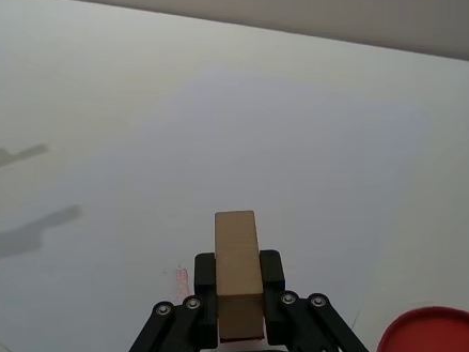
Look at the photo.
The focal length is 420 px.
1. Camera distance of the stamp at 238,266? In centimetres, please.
16.6
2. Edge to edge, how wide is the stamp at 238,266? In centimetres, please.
1.7
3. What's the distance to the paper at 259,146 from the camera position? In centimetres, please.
30.6
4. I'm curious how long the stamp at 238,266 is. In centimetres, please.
5.2
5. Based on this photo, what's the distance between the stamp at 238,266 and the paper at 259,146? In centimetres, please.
15.0
